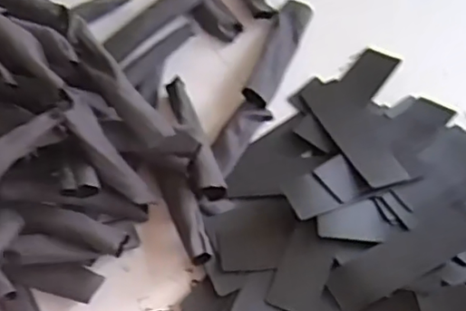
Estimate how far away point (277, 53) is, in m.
0.67
